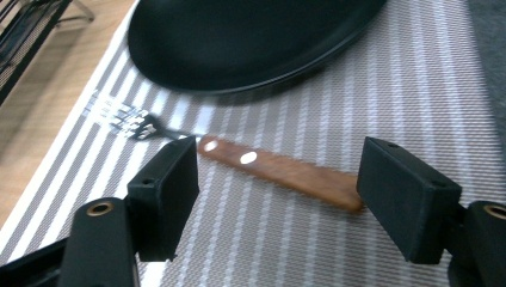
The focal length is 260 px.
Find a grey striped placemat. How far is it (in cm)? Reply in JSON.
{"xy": [397, 92], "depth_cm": 14.4}
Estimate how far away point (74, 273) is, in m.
0.047
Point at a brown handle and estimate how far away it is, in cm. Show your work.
Pixel: (322, 182)
Edge pixels: (277, 183), (286, 157)
Span in pixels = sqrt((286 - 277)**2 + (183 - 157)**2) = 28 px
Actual span ~ 1.4 cm
Depth = focal length * actual span / span in pixels = 260 * 1.4 / 28 = 13.0 cm
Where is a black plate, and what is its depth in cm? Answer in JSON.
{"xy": [218, 46], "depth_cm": 20.1}
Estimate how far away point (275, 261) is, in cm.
12.4
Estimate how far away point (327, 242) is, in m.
0.121
